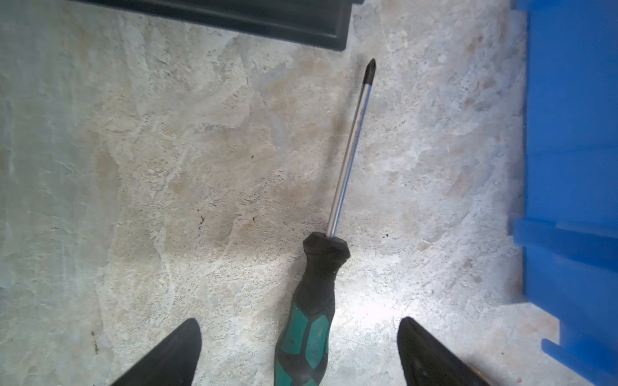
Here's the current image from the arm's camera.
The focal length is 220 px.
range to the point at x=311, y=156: 0.138 m
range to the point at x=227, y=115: 0.135 m
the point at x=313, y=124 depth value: 0.137 m
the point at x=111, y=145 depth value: 0.135 m
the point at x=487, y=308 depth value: 0.151 m
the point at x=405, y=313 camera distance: 0.150 m
